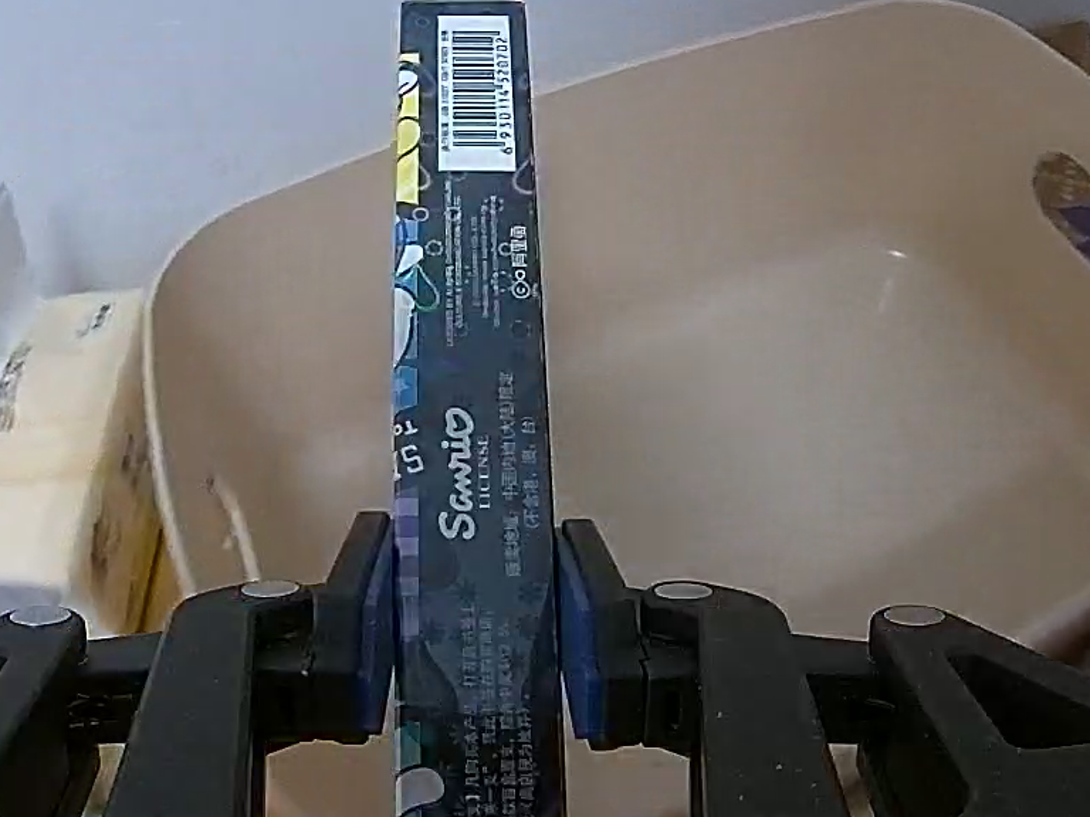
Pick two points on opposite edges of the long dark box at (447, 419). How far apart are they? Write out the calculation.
Actual span ~ 2.0 cm
Endpoints: (392, 422), (548, 416)
Span in pixels = sqrt((548 - 392)**2 + (422 - 416)**2) = 156 px
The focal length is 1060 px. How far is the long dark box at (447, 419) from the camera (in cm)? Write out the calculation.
Distance from the camera = focal length * actual span / span in pixels = 1060 * 2.0 / 156 = 13.6 cm
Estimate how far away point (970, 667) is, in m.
0.083
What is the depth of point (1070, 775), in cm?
6.2
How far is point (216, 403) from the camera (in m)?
0.294
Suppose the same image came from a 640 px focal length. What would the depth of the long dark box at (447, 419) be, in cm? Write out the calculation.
Distance from the camera = focal length * actual span / span in pixels = 640 * 2.0 / 156 = 8.2 cm
